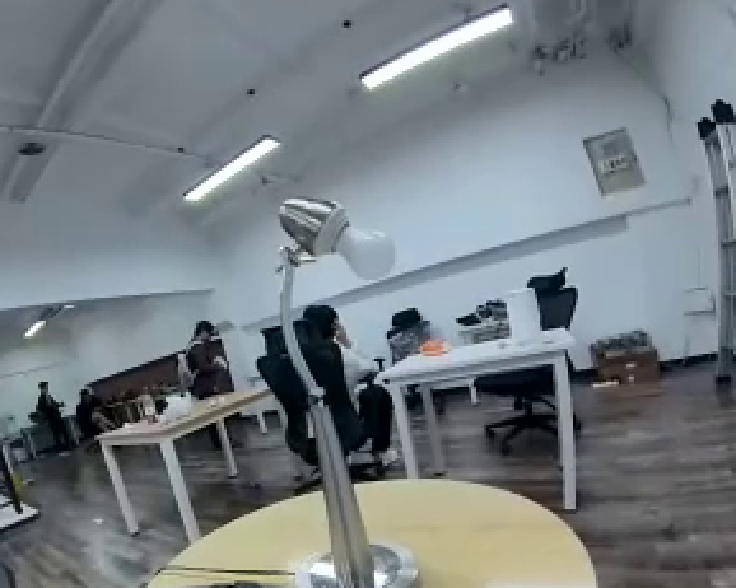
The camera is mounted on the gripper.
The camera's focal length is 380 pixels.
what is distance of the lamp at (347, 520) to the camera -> It's roughly 389 millimetres from the lens.
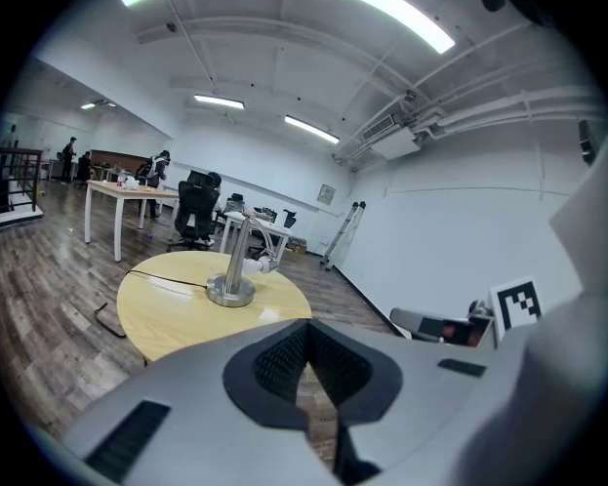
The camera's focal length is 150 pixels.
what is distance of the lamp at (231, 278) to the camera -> It's roughly 386 millimetres from the lens.
